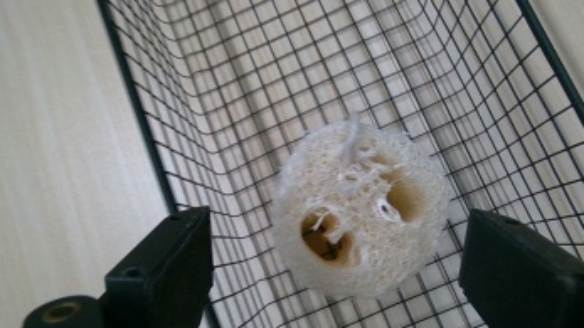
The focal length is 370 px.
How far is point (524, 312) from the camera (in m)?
0.074
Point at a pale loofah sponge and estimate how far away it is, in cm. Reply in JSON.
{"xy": [359, 214], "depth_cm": 12.5}
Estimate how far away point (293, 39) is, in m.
0.219
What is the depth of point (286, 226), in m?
0.125
